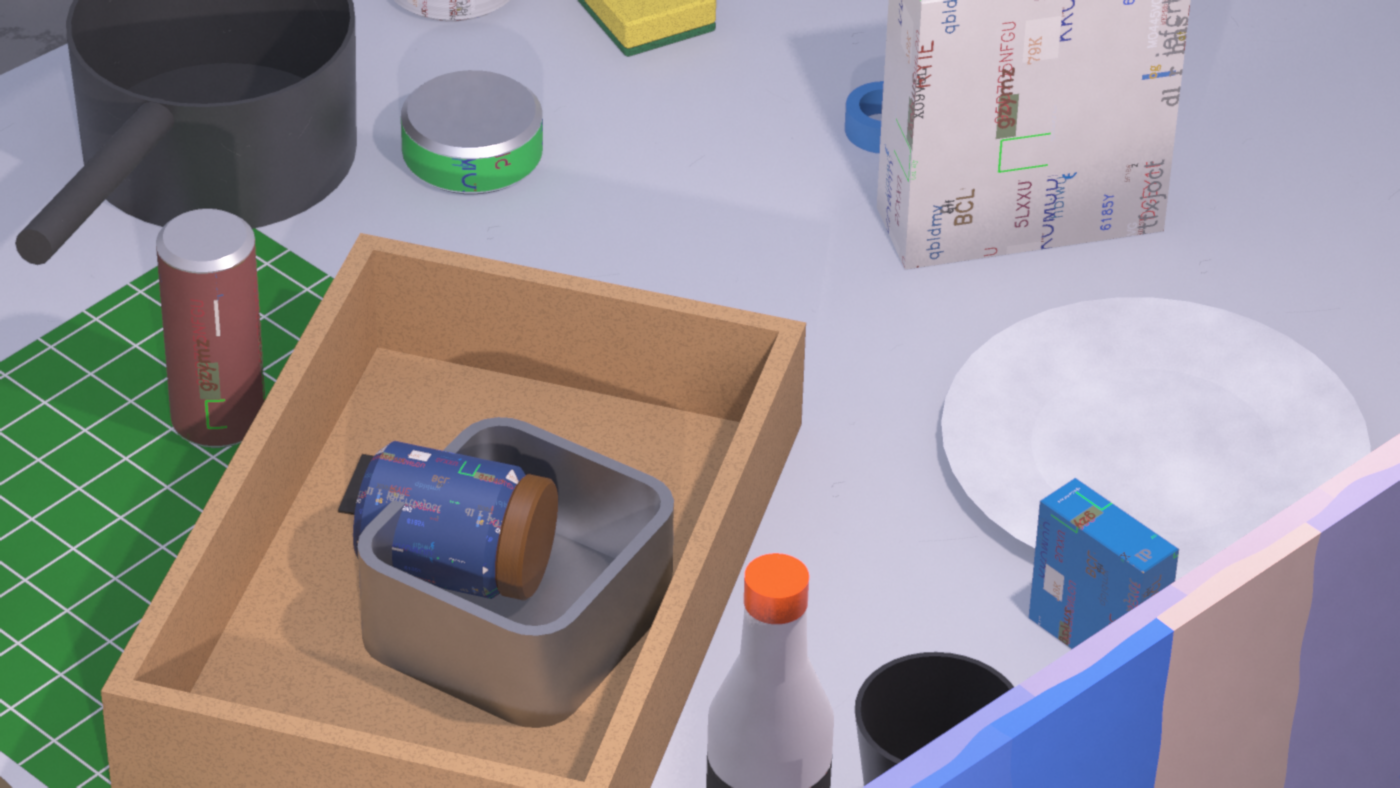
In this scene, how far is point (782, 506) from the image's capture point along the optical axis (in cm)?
232.9

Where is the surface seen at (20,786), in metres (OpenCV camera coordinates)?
(-0.346, 0.200, 2.161)

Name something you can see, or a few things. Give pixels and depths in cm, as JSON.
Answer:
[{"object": "can", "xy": [211, 326], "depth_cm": 229.3}, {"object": "pot", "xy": [205, 144], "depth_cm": 245.4}]

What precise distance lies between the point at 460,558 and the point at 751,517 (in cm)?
16.9

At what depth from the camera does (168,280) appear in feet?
7.49

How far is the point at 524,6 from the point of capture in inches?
105.36

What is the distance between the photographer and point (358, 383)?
2395mm

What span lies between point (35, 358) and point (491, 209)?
0.29 m

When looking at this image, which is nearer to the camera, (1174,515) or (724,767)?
(724,767)

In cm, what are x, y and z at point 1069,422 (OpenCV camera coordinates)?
(20.7, 1.6, 238.0)

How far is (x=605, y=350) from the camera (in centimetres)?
237.0

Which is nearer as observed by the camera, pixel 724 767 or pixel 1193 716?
pixel 1193 716

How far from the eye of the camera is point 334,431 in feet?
7.76

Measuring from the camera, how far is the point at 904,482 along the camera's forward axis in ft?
7.70

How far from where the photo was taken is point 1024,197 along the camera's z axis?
247.1cm

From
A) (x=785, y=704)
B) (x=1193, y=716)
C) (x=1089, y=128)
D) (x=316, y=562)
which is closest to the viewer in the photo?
(x=1193, y=716)

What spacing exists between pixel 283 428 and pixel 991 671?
16.72 inches

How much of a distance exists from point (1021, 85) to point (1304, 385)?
0.767ft
